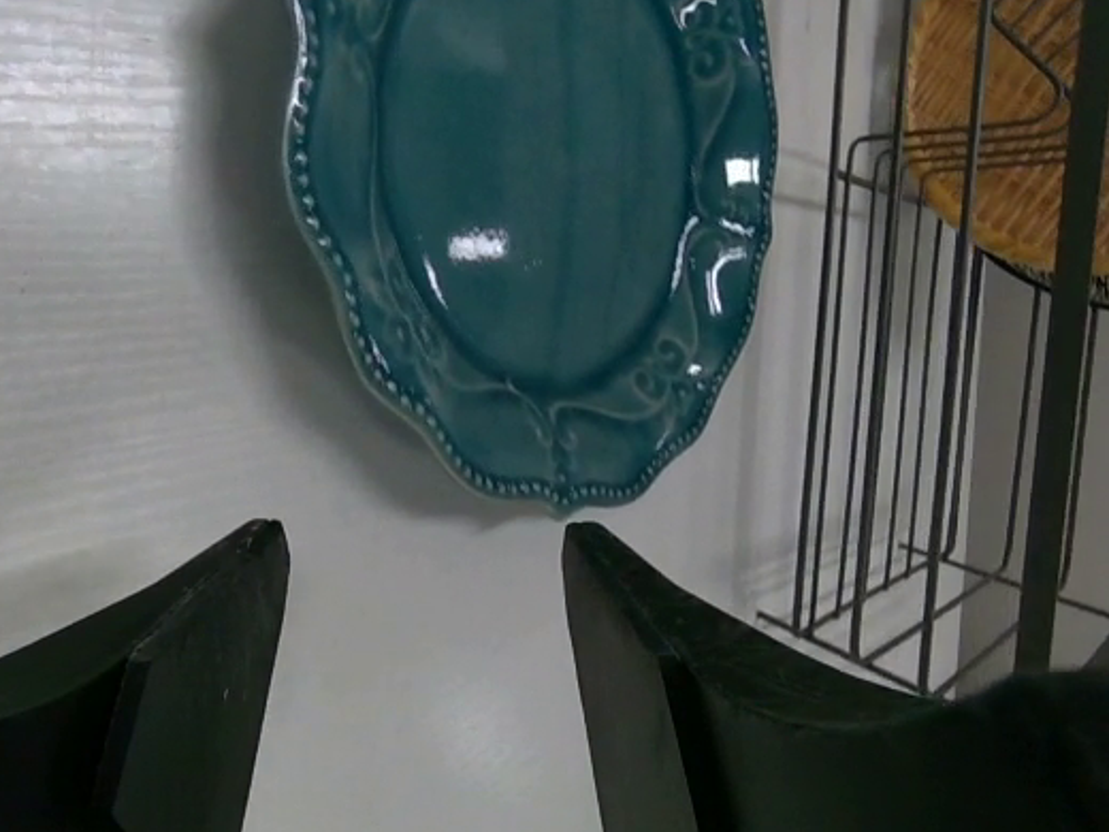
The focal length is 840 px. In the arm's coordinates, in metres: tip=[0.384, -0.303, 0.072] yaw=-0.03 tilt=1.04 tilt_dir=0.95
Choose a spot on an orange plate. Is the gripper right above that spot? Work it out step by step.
Orange plate: at (1022, 92)
Spot straight below the gripper: (255, 499)
Offset right in the picture ≈ 0.351 m
Offset up in the picture ≈ 0.151 m
Picture right, in the arm's axes = (cos(yaw), sin(yaw)) = (cos(-0.03), sin(-0.03)) = (1.000, -0.030)
Picture up, in the arm's axes = (-sin(yaw), cos(yaw)) = (0.030, 1.000)
Move = offset right * picture right + offset up * picture up = 0.351 * (1.000, -0.030) + 0.151 * (0.030, 1.000) = (0.356, 0.140) m
Target = tip + move = (0.384, -0.303) + (0.356, 0.140) = (0.740, -0.163) m
Length of the move = sqrt(0.356^2 + 0.140^2) = 0.383 m
Lined up (within 0.02 m)? 0.383 >= 0.02, so no
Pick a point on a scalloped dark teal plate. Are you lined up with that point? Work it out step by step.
Scalloped dark teal plate: at (566, 197)
Spot straight below the gripper: (255, 499)
Offset right in the picture ≈ 0.099 m
Offset up in the picture ≈ 0.079 m
Picture right, in the arm's axes = (cos(yaw), sin(yaw)) = (cos(-0.03), sin(-0.03)) = (1.000, -0.030)
Picture up, in the arm's axes = (-sin(yaw), cos(yaw)) = (0.030, 1.000)
Move = offset right * picture right + offset up * picture up = 0.099 * (1.000, -0.030) + 0.079 * (0.030, 1.000) = (0.101, 0.076) m
Target = tip + move = (0.384, -0.303) + (0.101, 0.076) = (0.485, -0.227) m
Length of the move = sqrt(0.101^2 + 0.076^2) = 0.126 m
Lined up (within 0.02 m)? 0.126 >= 0.02, so no
